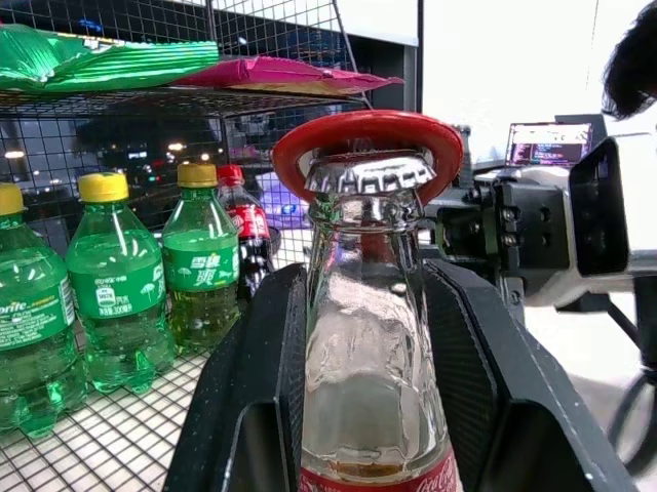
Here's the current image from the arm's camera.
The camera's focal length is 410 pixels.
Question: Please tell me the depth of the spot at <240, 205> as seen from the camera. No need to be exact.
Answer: 40 cm.

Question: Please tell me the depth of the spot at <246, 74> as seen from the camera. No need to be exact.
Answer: 20 cm.

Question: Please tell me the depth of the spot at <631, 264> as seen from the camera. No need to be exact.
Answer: 13 cm.

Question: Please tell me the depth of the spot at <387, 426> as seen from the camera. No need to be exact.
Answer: 9 cm.

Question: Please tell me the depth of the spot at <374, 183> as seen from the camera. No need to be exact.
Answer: 8 cm.

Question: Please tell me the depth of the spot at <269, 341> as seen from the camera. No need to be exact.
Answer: 7 cm.

